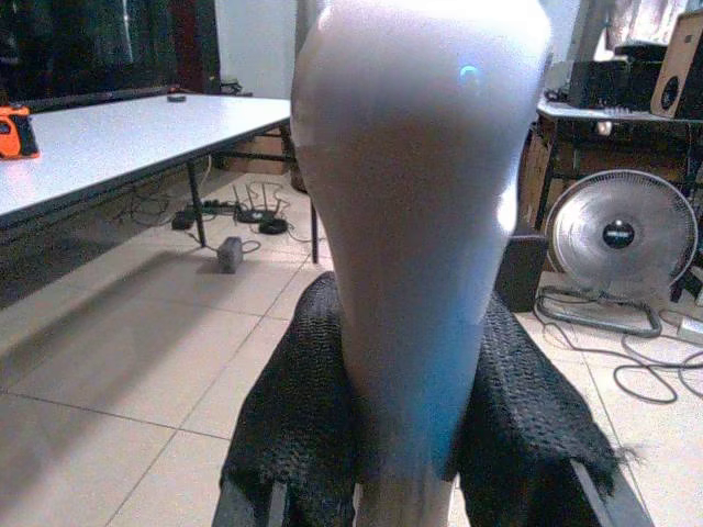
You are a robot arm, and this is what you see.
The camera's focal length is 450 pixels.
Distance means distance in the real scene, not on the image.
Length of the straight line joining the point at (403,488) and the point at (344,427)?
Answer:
1.8 centimetres
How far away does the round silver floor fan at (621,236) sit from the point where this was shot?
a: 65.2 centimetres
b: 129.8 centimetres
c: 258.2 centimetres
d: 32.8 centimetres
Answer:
b
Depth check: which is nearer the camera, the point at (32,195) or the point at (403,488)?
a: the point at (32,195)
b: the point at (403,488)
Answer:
b
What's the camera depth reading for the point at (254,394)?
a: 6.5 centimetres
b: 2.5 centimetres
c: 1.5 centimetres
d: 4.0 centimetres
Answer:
a
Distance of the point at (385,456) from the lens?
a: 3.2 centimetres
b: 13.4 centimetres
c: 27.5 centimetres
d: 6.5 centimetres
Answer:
d
